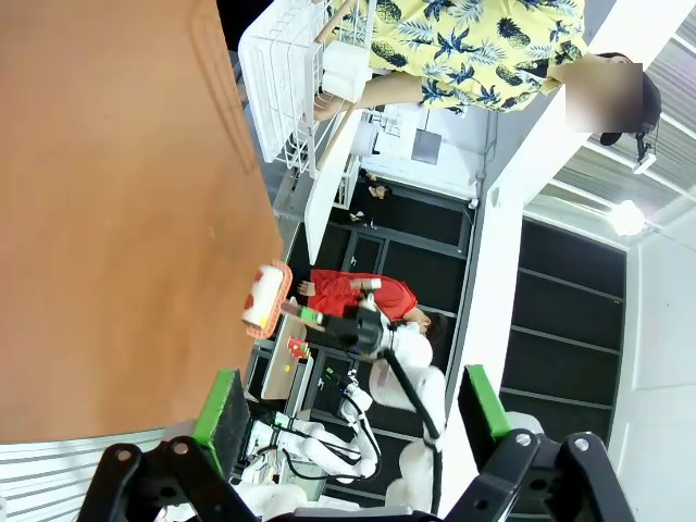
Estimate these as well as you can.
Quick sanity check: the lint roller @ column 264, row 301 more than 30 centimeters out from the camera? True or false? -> true
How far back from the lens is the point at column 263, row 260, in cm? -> 111.1 centimeters
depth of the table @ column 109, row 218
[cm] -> 38.3 centimeters
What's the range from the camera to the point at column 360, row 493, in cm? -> 322.0 centimeters
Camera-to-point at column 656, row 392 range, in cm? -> 265.9 centimeters
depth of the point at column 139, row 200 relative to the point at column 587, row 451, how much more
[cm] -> 34.9 centimeters
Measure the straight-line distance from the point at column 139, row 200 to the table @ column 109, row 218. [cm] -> 6.1 centimeters
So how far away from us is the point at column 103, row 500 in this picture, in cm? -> 7.6 centimeters
